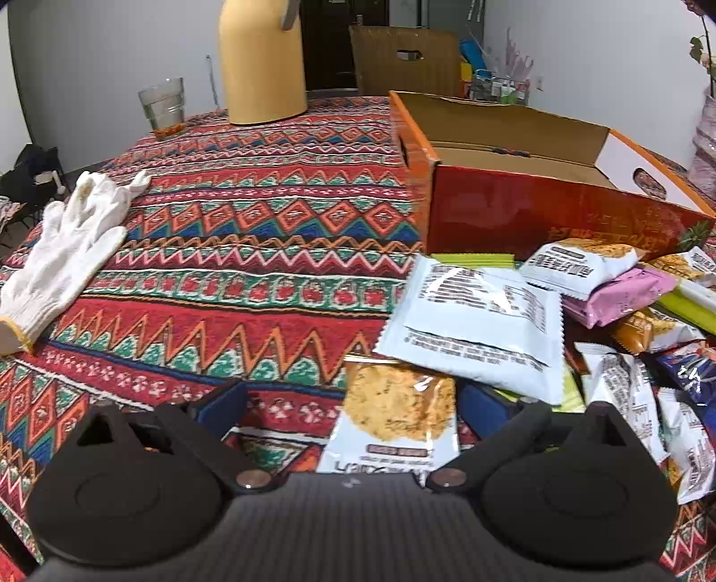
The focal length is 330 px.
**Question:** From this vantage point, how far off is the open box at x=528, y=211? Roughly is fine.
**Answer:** 19cm

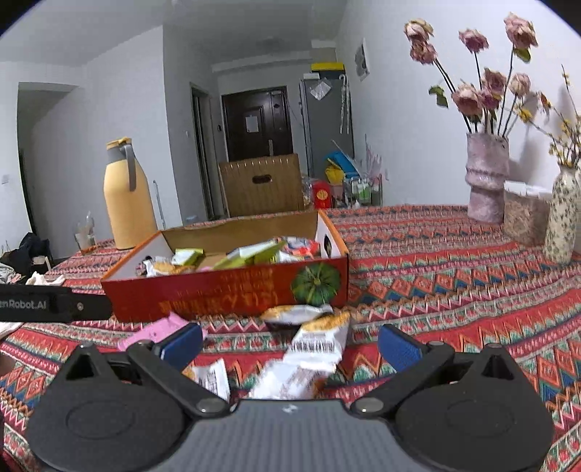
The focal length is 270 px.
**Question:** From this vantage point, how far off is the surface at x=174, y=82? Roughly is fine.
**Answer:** 243cm

